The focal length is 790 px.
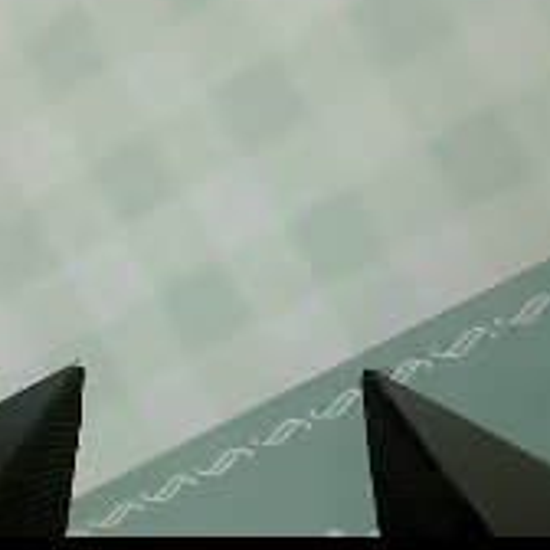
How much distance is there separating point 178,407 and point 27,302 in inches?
3.97

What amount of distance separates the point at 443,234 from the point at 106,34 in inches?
7.99

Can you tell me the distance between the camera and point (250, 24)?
0.400 meters

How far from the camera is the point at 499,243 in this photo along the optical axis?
1.283 feet

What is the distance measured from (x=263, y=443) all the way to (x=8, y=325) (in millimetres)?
154

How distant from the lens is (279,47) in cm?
39.8

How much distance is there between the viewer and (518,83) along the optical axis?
385mm

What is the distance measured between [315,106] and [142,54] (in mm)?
95

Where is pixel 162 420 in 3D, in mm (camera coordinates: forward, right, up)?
(420, -61, -78)

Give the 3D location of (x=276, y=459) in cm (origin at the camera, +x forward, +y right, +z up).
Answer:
(41.3, 0.1, -9.7)

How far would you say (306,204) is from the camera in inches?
15.83

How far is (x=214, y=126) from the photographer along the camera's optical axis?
405mm

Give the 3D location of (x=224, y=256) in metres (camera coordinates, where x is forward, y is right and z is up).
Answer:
(0.409, -0.026, 0.009)

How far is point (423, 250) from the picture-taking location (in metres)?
0.396

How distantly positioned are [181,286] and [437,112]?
156mm

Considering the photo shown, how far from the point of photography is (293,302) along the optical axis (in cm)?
40.6

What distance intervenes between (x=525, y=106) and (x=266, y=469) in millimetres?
224

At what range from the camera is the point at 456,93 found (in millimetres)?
389
